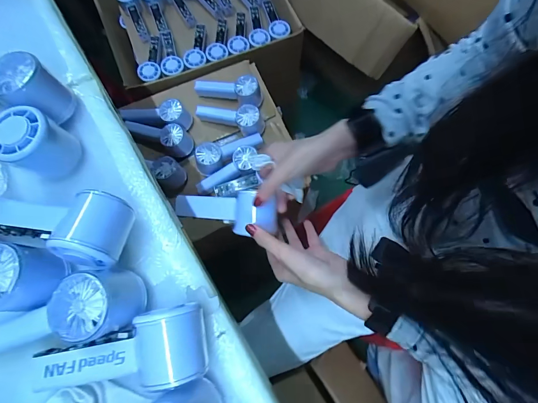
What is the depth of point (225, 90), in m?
0.681
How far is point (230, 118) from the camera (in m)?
0.656
